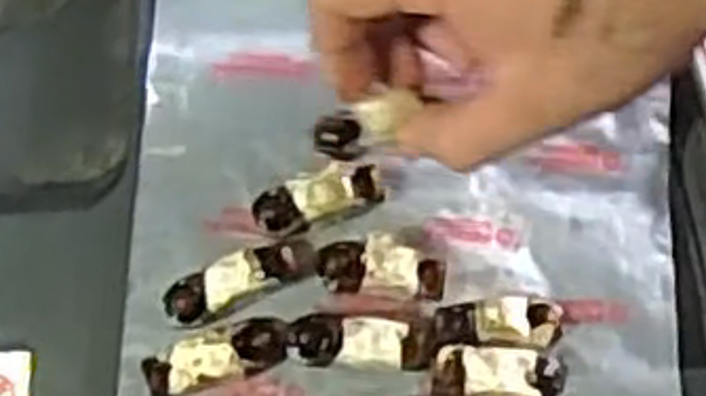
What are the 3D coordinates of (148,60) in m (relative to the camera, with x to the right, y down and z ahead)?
(-0.070, -0.048, 0.477)

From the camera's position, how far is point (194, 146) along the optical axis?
1.550 feet

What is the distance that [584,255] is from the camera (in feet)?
1.518

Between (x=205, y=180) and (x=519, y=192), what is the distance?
0.108 metres

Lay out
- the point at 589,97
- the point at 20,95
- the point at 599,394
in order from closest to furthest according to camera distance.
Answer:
the point at 589,97 → the point at 599,394 → the point at 20,95

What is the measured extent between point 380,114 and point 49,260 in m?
0.122

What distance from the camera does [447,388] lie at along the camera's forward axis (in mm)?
445

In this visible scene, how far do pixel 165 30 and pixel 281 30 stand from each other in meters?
0.040

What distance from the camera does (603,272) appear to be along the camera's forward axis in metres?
0.461

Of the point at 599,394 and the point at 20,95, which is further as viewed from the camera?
the point at 20,95

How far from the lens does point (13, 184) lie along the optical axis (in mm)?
493

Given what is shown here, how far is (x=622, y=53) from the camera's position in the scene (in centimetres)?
36.8

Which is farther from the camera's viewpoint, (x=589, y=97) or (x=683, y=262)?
(x=683, y=262)

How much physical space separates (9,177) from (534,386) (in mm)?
199

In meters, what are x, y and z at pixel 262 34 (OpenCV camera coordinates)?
(-0.032, -0.058, 0.483)

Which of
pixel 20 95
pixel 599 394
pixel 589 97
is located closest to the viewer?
pixel 589 97

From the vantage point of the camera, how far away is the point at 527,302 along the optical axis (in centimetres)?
45.7

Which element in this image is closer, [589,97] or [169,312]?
[589,97]

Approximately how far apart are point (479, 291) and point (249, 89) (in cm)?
10.7

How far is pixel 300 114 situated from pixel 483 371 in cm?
11.1

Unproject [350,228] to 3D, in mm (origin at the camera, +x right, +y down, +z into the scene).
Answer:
(0, 10, 461)

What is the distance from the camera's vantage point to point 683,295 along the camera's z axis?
0.468m

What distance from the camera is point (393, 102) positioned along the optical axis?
42.8 centimetres
